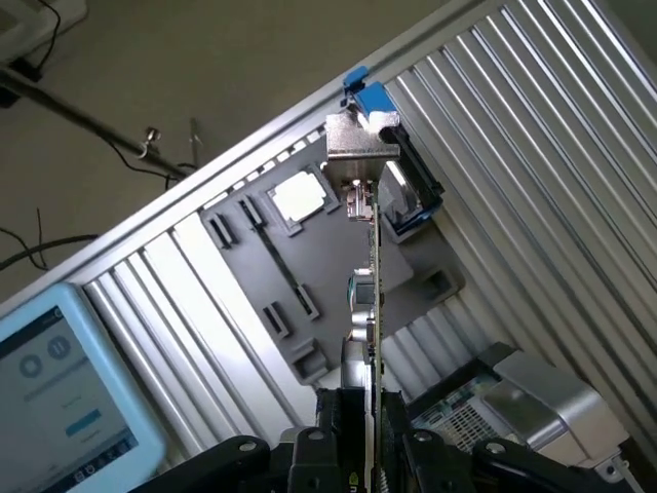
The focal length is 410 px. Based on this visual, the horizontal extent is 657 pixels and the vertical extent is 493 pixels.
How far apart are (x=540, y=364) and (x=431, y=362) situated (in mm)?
125

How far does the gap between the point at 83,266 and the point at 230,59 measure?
1095 millimetres

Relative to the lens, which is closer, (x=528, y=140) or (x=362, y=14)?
(x=528, y=140)

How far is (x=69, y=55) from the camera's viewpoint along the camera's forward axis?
4.470 ft

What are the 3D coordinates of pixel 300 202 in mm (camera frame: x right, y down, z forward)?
(-29, -50, 422)

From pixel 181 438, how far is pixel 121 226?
0.24 m

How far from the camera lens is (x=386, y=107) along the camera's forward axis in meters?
0.28

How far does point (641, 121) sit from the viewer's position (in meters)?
0.44

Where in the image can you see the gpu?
[374,277]

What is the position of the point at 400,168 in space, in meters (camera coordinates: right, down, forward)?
(0.052, -0.058, 0.285)

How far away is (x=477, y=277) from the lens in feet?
1.42

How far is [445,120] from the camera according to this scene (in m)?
0.44

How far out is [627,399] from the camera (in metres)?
0.42

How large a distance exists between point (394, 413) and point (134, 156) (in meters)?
0.62

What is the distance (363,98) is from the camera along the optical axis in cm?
28.0

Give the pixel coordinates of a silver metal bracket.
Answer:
(358, 153)

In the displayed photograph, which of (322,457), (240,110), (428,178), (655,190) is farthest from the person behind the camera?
(240,110)

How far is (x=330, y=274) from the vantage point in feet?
1.42

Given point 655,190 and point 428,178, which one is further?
point 655,190
